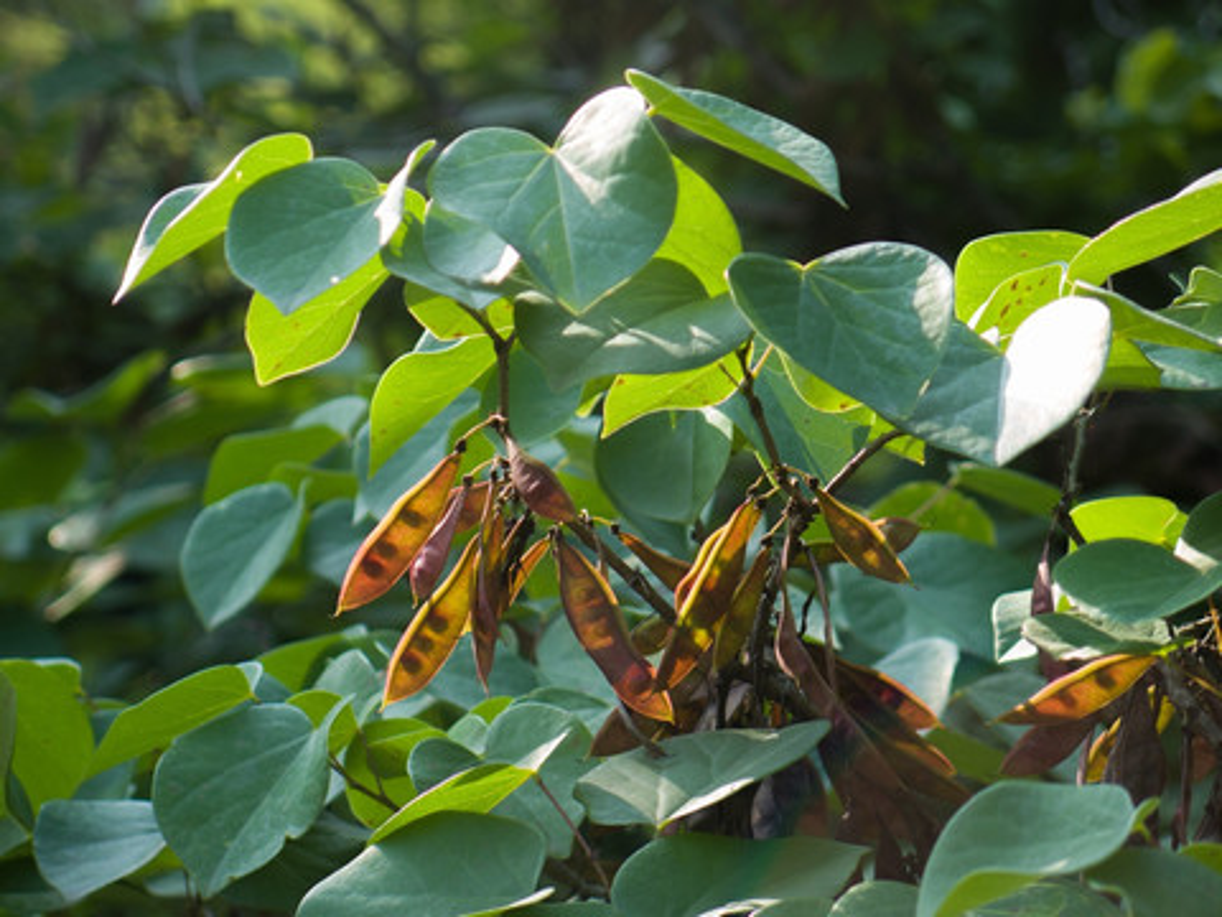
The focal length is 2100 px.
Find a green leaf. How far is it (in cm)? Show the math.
Position in the image: (568, 194)
Endpoints: (431, 184), (673, 202)
Apparent size = √((673 − 431)² + (202 − 184)²) = 243 px
Actual size ≈ 7.0 cm
Depth = focal length × actual size / apparent size = 2100 × 7.0 / 243 = 60.5 cm
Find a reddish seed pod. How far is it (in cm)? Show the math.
Position in the image: (436, 548)
Endpoints: (416, 599), (467, 485)
Apparent size = √((467 − 416)² + (599 − 485)²) = 125 px
Actual size ≈ 4.0 cm
Depth = focal length × actual size / apparent size = 2100 × 4.0 / 125 = 67.2 cm
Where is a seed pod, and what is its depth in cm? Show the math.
Position in the image: (607, 632)
Endpoints: (553, 531), (665, 722)
Apparent size = √((665 − 553)² + (722 − 531)²) = 221 px
Actual size ≈ 7.0 cm
Depth = focal length × actual size / apparent size = 2100 × 7.0 / 221 = 66.5 cm
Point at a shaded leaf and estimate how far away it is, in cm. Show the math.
Position in the image: (744, 131)
Endpoints: (625, 75), (838, 177)
Apparent size = √((838 − 625)² + (177 − 75)²) = 236 px
Actual size ≈ 7.0 cm
Depth = focal length × actual size / apparent size = 2100 × 7.0 / 236 = 62.3 cm
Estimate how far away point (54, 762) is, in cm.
84.2
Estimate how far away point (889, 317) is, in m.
0.61
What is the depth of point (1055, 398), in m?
0.58
